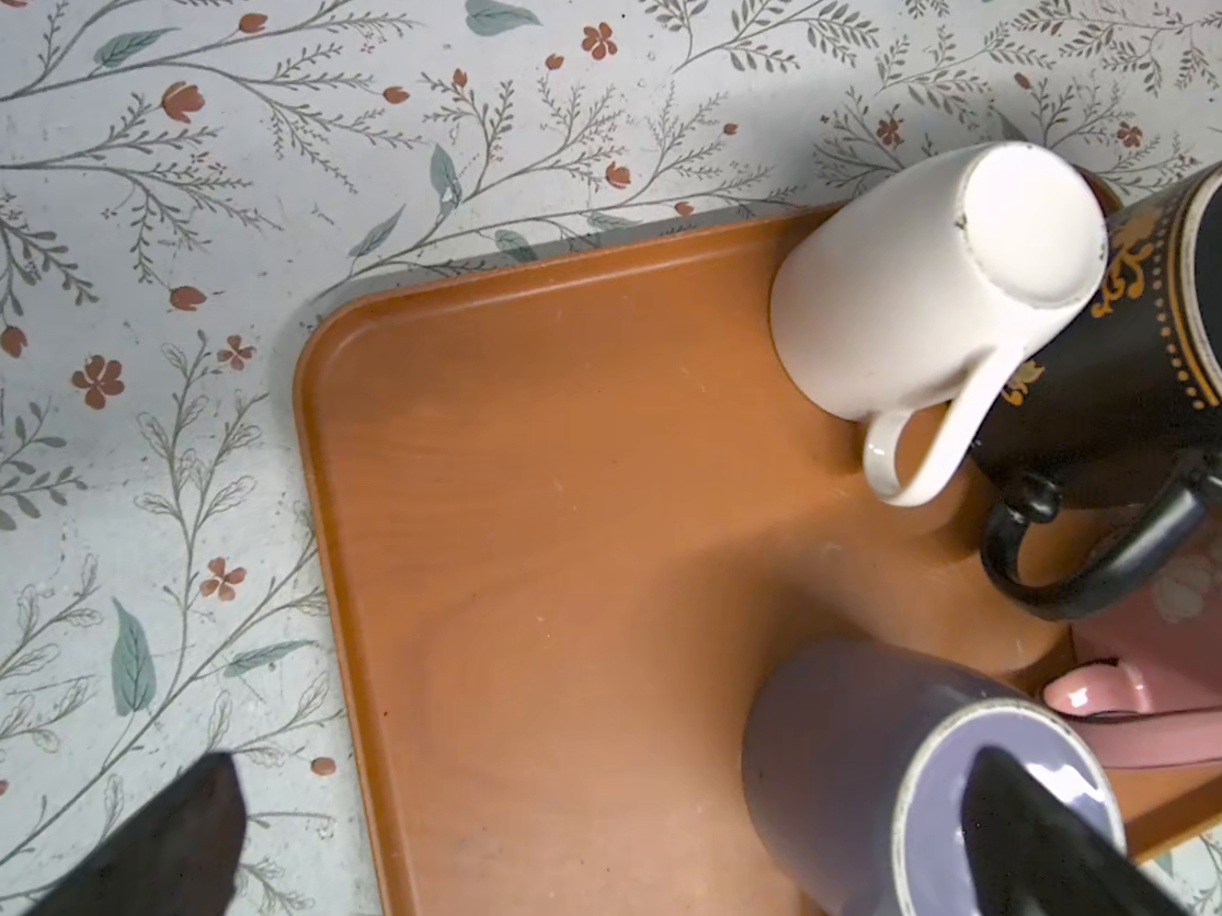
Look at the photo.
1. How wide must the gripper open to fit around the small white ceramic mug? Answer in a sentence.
To fit around the small white ceramic mug, the fingers should spread 8.1 centimeters.
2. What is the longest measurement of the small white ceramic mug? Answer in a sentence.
At full length, the small white ceramic mug measures close to 11.5 centimeters.
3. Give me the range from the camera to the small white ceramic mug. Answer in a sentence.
Looking through the camera, the small white ceramic mug is about 22.4 centimeters away.
